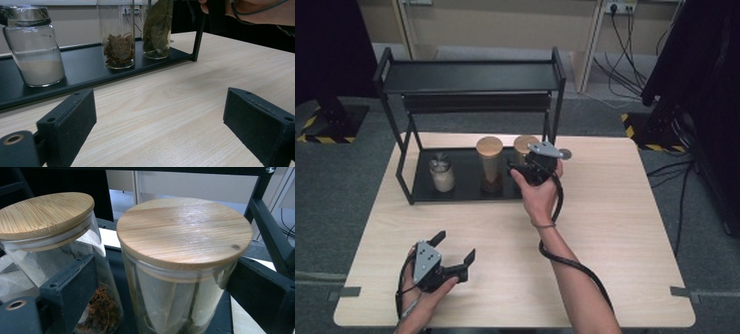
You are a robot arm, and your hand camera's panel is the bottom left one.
In the comparison between the point at 191,320 and the point at 276,194, the closer to the camera is the point at 191,320.
In this image, the depth of the point at 147,180 is roughly 145.4 cm.
Comparing the point at 83,303 and the point at 94,252, the smaller distance from the camera belongs to the point at 83,303.
The point at 276,194 and the point at 117,226 are 147.1 cm apart.
Between the point at 217,263 and the point at 117,226, the one that lies farther from the camera is the point at 117,226.
The Euclidean distance from the point at 217,263 to the point at 147,180 measures 155.5 cm.
